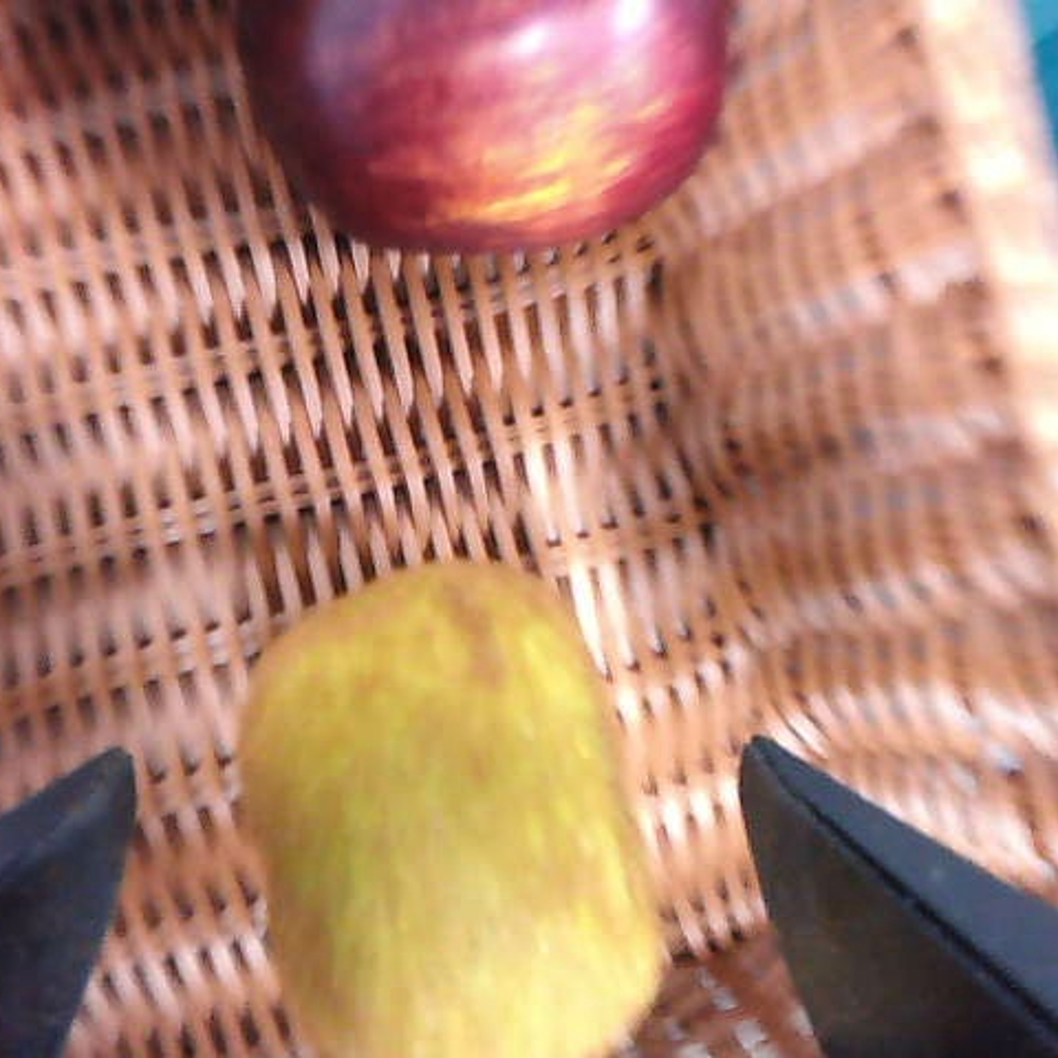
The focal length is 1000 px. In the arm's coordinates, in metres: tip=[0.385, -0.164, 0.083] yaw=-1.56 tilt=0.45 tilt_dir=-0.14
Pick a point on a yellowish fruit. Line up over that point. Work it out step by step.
Yellowish fruit: at (448, 818)
Spot straight below the gripper: (449, 770)
Offset right in the image: about -0.001 m
Offset up in the image: about -0.005 m
Image right, in the arm's axes = (cos(yaw), sin(yaw)) = (cos(-1.56), sin(-1.56)) = (0.011, -1.000)
Image up, in the arm's axes = (-sin(yaw), cos(yaw)) = (1.000, 0.011)
Move = offset right * image right + offset up * image up = -0.001 * (0.011, -1.000) + (-0.005) * (1.000, 0.011) = (-0.005, 0.001) m
Goal = tip + move = (0.385, -0.164) + (-0.005, 0.001) = (0.380, -0.163) m
Length of the move = sqrt((-0.005)^2 + 0.001^2) = 0.005 m
Lined up before the move (within 0.02 m)? 0.005 < 0.02, so yes
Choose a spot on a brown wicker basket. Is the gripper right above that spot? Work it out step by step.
Brown wicker basket: at (54, 397)
Spot straight below the gripper: (449, 770)
Offset right in the image: about -0.061 m
Offset up in the image: about 0.055 m
Image right, in the arm's axes = (cos(yaw), sin(yaw)) = (cos(-1.56), sin(-1.56)) = (0.011, -1.000)
Image up, in the arm's axes = (-sin(yaw), cos(yaw)) = (1.000, 0.011)
Move = offset right * image right + offset up * image up = -0.061 * (0.011, -1.000) + 0.055 * (1.000, 0.011) = (0.054, 0.062) m
Goal = tip + move = (0.385, -0.164) + (0.054, 0.062) = (0.439, -0.102) m
Length of the move = sqrt(0.054^2 + 0.062^2) = 0.082 m
Lined up (within 0.02 m)? 0.082 >= 0.02, so no
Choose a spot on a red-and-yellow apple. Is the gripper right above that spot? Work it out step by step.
Red-and-yellow apple: at (481, 100)
Spot straight below the gripper: (449, 770)
Offset right in the image: about 0.004 m
Offset up in the image: about 0.080 m
Image right, in the arm's axes = (cos(yaw), sin(yaw)) = (cos(-1.56), sin(-1.56)) = (0.011, -1.000)
Image up, in the arm's axes = (-sin(yaw), cos(yaw)) = (1.000, 0.011)
Move = offset right * image right + offset up * image up = 0.004 * (0.011, -1.000) + 0.080 * (1.000, 0.011) = (0.080, -0.003) m
Goal = tip + move = (0.385, -0.164) + (0.080, -0.003) = (0.465, -0.167) m
Length of the move = sqrt(0.080^2 + (-0.003)^2) = 0.080 m
Lined up (within 0.02 m)? 0.080 >= 0.02, so no
